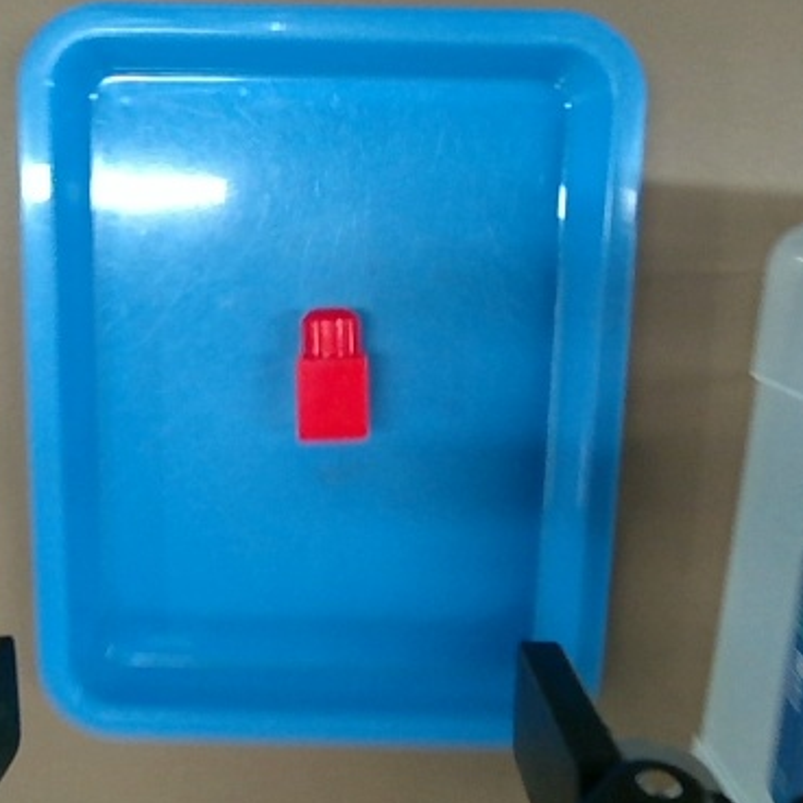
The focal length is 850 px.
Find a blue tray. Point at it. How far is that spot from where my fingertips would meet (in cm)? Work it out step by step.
Where the fingertips would meet: pixel (265, 691), depth ≈ 16.4 cm
Blue tray: pixel (241, 166), depth ≈ 38.5 cm
Ahead = object depth - fingertip depth = 38.5 - 16.4 = 22.1 cm
Right of the fingertips ≈ -2.5 cm
Down from the fingertips ≈ -15.5 cm
Distance = sqrt(ahead^2 + right^2 + down^2) = sqrt(22.1^2 + (-2.5)^2 + (-15.5)^2) = 27.1 cm
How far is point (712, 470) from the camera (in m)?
0.41
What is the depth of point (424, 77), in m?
0.38
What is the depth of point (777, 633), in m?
0.37
